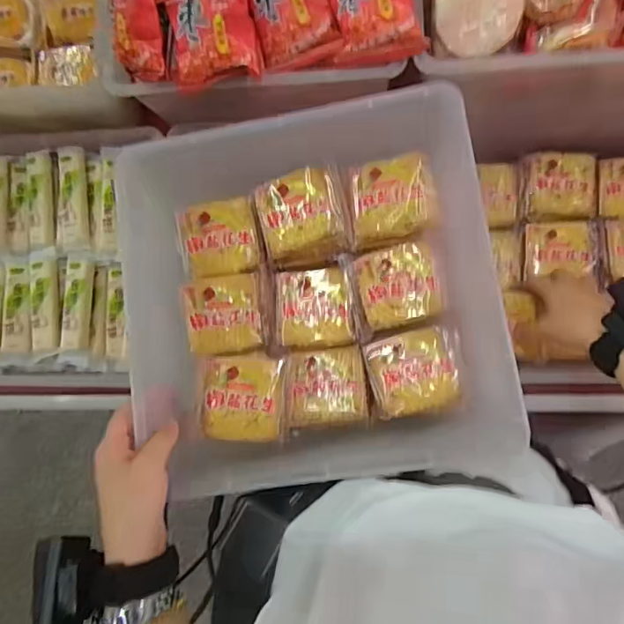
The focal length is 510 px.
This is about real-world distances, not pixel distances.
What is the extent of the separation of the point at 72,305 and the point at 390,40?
44.6 cm

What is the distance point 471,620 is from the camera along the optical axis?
0.240m

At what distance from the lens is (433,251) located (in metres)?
0.459

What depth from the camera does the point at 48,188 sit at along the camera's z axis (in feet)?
2.038

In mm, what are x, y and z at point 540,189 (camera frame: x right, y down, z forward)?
(270, -144, 600)

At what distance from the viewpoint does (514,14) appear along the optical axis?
45.5cm

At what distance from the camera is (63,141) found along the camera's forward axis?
60.6 cm

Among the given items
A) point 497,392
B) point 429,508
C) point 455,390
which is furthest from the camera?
point 455,390

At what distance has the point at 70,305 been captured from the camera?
1.960ft

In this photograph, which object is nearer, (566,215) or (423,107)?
(423,107)

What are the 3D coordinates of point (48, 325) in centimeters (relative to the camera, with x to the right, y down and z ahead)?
(-31.3, 1.6, 60.1)

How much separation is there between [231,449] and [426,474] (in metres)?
0.179

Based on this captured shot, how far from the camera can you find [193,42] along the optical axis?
18.20 inches

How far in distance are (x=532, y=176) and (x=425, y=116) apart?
25.0cm

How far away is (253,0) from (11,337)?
45.7 centimetres

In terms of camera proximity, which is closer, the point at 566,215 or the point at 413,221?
the point at 413,221

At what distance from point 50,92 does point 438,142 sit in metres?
0.414

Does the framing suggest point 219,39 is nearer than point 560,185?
Yes

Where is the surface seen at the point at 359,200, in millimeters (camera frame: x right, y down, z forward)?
(44, -103, 470)

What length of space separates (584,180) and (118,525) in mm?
600

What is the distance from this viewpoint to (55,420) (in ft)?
4.780

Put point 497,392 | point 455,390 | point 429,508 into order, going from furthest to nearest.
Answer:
1. point 455,390
2. point 497,392
3. point 429,508

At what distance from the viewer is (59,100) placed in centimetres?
55.0
